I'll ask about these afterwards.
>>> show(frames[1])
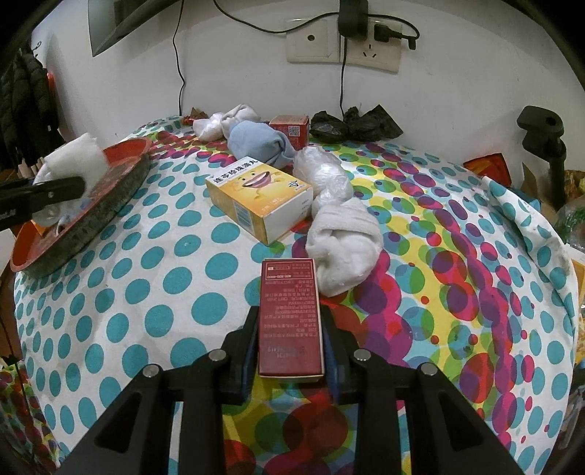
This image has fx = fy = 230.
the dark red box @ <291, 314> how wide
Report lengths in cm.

3

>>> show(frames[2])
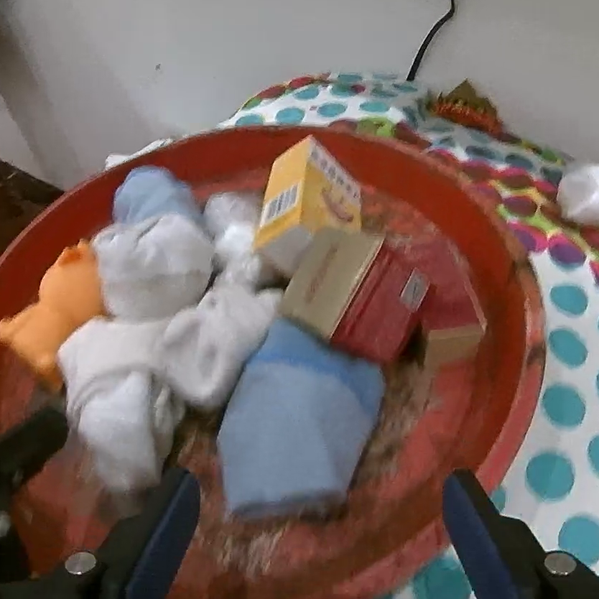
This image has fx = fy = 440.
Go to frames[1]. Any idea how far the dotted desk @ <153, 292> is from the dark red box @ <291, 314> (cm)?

11

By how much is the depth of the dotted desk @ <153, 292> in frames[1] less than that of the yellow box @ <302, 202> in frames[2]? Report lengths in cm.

6

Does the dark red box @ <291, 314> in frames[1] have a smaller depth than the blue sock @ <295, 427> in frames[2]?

Yes

